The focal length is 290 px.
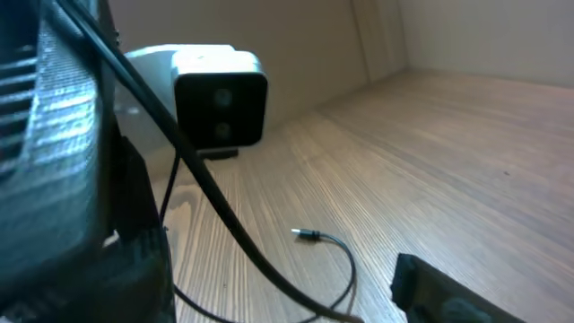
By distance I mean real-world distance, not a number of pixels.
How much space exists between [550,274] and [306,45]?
0.612 m

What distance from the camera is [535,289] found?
21.0cm

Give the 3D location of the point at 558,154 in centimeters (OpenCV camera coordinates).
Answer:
(29.5, -0.6, 31.0)

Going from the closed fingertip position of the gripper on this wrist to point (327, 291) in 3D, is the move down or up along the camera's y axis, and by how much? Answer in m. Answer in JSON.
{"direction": "down", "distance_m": 0.088}

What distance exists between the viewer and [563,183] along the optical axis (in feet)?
0.909

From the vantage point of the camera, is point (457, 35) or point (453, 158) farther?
point (457, 35)

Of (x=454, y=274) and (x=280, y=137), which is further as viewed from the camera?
(x=280, y=137)

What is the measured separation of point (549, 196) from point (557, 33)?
0.280 metres

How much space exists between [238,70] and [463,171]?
0.323 m

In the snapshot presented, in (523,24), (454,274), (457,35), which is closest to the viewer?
(454,274)

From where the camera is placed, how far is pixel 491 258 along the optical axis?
0.241m

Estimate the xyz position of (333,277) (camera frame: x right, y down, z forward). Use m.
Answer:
(0.048, 0.115, 0.285)

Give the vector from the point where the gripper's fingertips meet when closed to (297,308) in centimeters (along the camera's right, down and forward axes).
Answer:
(1.3, 10.3, 17.5)

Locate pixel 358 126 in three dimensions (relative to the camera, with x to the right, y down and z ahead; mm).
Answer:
(141, -64, 553)

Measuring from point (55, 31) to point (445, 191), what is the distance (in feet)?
1.172

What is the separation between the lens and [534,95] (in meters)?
0.423

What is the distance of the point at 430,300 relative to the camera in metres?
0.074

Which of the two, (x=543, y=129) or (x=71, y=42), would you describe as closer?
(x=71, y=42)

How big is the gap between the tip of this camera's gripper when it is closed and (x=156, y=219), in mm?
83

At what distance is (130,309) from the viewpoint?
73 mm

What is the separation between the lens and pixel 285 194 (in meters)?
0.446

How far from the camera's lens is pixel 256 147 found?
660 millimetres

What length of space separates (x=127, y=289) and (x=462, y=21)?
0.663 m

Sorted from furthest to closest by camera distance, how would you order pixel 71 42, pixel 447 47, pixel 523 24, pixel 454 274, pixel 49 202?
pixel 447 47 > pixel 523 24 > pixel 454 274 > pixel 71 42 > pixel 49 202

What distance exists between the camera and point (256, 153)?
0.628 meters

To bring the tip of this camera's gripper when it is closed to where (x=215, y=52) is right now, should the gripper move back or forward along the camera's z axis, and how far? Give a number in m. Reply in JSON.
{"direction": "forward", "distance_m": 0.041}

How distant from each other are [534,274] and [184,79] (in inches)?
11.01
